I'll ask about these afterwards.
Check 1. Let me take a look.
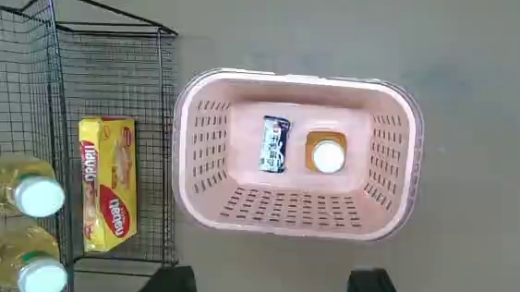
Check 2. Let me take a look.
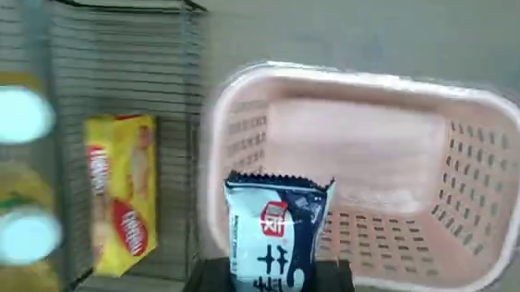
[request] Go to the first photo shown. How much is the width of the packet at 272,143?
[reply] 39 mm
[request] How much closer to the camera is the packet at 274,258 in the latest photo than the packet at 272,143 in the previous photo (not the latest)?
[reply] 457 mm
